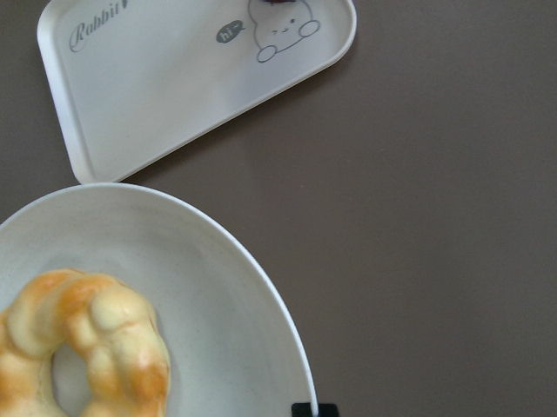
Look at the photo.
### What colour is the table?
Greyish brown

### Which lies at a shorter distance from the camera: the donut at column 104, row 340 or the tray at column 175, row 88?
The donut.

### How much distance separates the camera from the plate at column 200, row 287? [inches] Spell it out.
Eight inches.

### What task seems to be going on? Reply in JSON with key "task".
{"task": "moving food between a round dish and a tray"}

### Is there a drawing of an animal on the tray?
Yes, a cartoon animal

